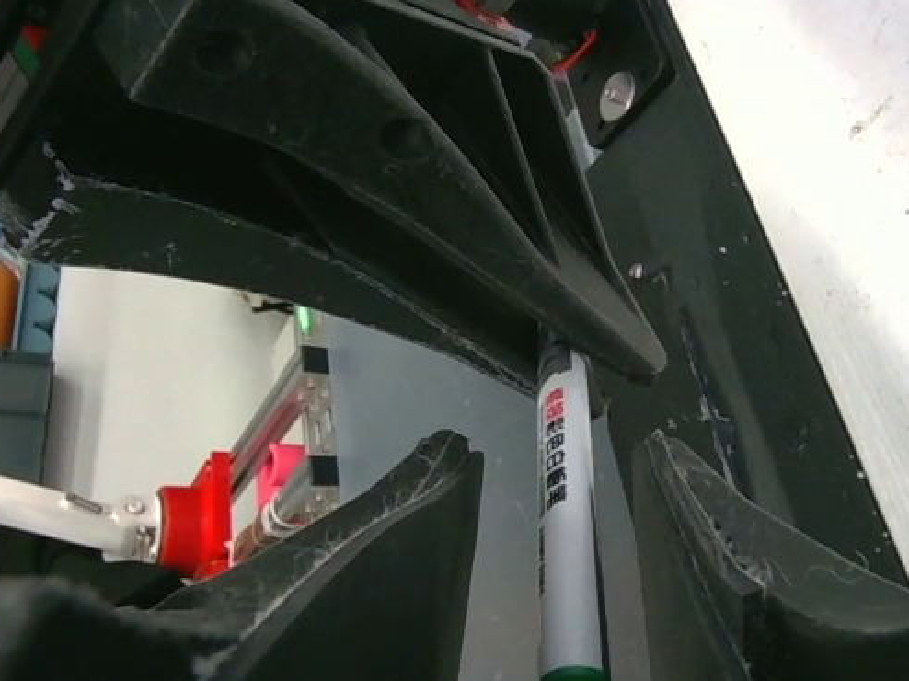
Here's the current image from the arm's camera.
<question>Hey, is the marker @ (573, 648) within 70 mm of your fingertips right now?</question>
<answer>yes</answer>
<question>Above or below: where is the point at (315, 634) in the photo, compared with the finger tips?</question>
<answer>below</answer>
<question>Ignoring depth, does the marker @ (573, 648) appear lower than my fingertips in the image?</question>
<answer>yes</answer>
